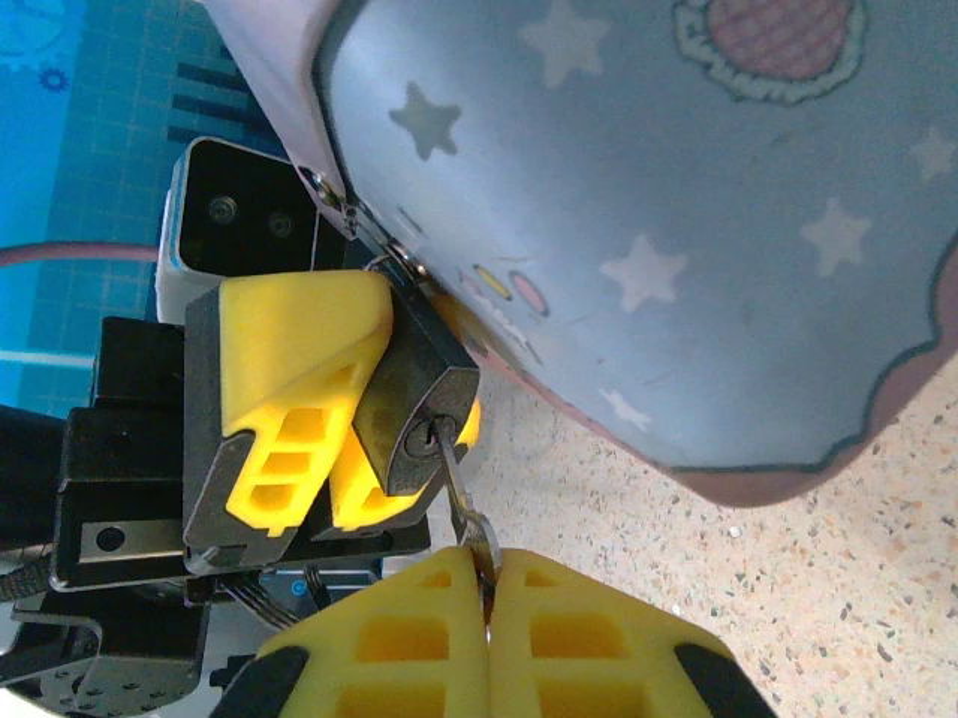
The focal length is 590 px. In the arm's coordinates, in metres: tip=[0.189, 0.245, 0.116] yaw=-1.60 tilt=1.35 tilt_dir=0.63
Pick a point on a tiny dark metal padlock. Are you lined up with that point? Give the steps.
Tiny dark metal padlock: at (412, 374)
Where the gripper would land if it went straight down: (951, 588)
Offset right in the image ≈ -0.005 m
Offset up in the image ≈ 0.036 m
Image right, in the arm's axes = (cos(yaw), sin(yaw)) = (cos(-1.60), sin(-1.60)) = (-0.029, -1.000)
Image up, in the arm's axes = (-sin(yaw), cos(yaw)) = (1.000, -0.029)
Move = offset right · image right + offset up · image up = -0.005 · (-0.029, -1.000) + 0.036 · (1.000, -0.029) = (0.036, 0.004) m
Target = tip + move = (0.189, 0.245) + (0.036, 0.004) = (0.225, 0.249) m
Distance to move = √(0.036² + 0.004²) = 0.036 m
Lined up (within 0.02 m)? 0.036 ≥ 0.02, so no
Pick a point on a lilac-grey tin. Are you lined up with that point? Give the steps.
Lilac-grey tin: at (719, 225)
Where the gripper would land if it went straight down: (951, 588)
Offset right in the image ≈ 0.063 m, after correcting for the viewing angle (in raw pixels, the point is left of the landing spot)
Offset up in the image ≈ 0.023 m
Image right, in the arm's axes = (cos(yaw), sin(yaw)) = (cos(-1.60), sin(-1.60)) = (-0.029, -1.000)
Image up, in the arm's axes = (-sin(yaw), cos(yaw)) = (1.000, -0.029)
Move = offset right · image right + offset up · image up = 0.063 · (-0.029, -1.000) + 0.023 · (1.000, -0.029) = (0.021, -0.064) m
Target = tip + move = (0.189, 0.245) + (0.021, -0.064) = (0.210, 0.181) m
Distance to move = √(0.021² + (-0.064)²) = 0.067 m
Lined up (within 0.02 m)? 0.067 ≥ 0.02, so no
